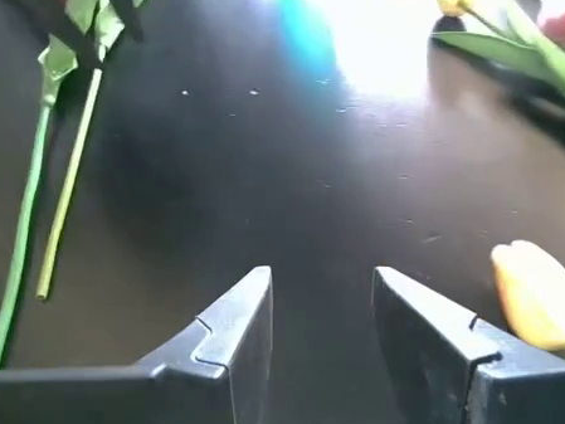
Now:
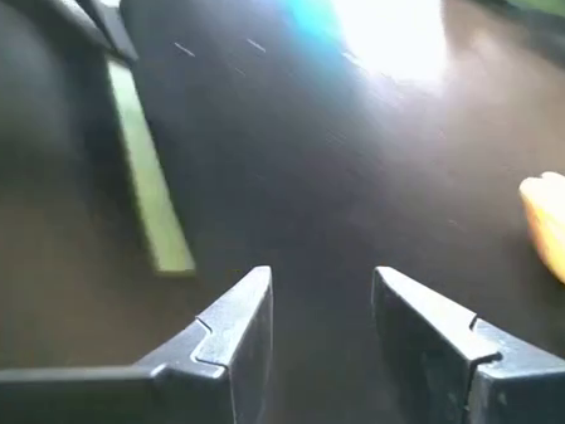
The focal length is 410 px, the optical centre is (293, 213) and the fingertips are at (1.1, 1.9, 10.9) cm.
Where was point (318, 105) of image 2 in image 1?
[308, 147]
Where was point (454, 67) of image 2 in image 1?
[437, 120]
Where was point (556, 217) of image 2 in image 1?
[522, 282]
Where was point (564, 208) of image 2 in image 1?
[528, 274]
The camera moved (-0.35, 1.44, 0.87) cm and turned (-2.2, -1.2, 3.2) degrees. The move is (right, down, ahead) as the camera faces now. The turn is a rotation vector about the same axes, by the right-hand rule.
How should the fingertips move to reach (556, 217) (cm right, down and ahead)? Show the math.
In image 1: (522, 282)
Lens distortion: small
Without the rotation = (522, 282) rotated by (2.2, 1.2, -3.2) degrees = (535, 253)
Disparity in y = 253 - 217 = 36 px
Pixels from centre = 253 - 213 = 40 px
Depth = (focal length · move down - pixels from centre · move ahead) / disparity = (410 · 1.44 - 40 · 0.87) / 36 = (590.4 - 34.8) / 36 = 555.6 / 36 = 15.4 cm
Right of the camera = (x - centre x) · depth / focal length = (556 - 293) · 15.4 / 410 = 9.9 cm
Down from the camera = (y - centre y) · depth / focal length = (217 - 213) · 15.4 / 410 = 0.2 cm
From the fingertips = (right, down, depth) - fingertips = (9.9, 0.2, 15.4) - (1.1, 1.9, 10.9) = (8.8, -1.7, 4.5) cm
Between the fingers? no
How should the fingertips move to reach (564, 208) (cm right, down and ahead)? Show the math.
In image 1: (528, 274)
Lens distortion: small
Without the rotation = (528, 274) rotated by (2.2, 1.2, -3.2) degrees = (541, 245)
Disparity in y = 245 - 208 = 37 px
Pixels from centre = 245 - 213 = 32 px
Depth = (focal length · move down - pixels from centre · move ahead) / disparity = (410 · 1.44 - 32 · 0.87) / 37 = (590.4 - 27.84) / 37 = 562.56 / 37 = 15.2 cm
Right of the camera = (x - centre x) · depth / focal length = (564 - 293) · 15.2 / 410 = 10.0 cm
Down from the camera = (y - centre y) · depth / focal length = (208 - 213) · 15.2 / 410 = -0.2 cm
From the fingertips = (right, down, depth) - fingertips = (10.0, -0.2, 15.2) - (1.1, 1.9, 10.9) = (8.9, -2.1, 4.3) cm
Between the fingers? no
